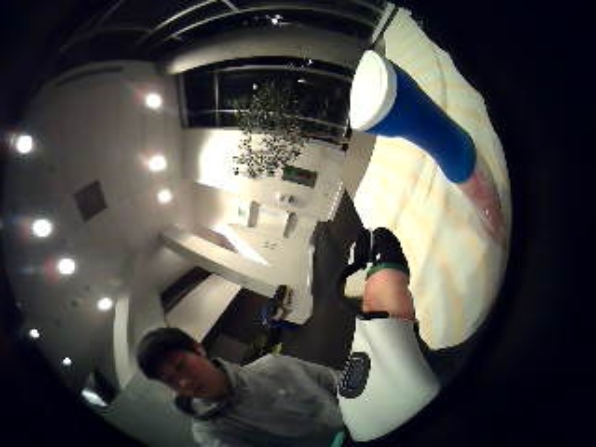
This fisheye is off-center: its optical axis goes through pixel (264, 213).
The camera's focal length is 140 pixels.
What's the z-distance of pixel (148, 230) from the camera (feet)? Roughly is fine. I'd estimate 10 ft.
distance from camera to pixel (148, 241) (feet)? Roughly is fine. Its depth is about 10 ft.
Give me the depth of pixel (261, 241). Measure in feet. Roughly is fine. Its depth is about 13 ft.
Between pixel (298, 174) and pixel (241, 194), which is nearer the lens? That's pixel (298, 174).
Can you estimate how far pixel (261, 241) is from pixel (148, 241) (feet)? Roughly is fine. Roughly 10 ft in a straight line.
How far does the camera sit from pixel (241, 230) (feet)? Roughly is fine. About 14 ft.
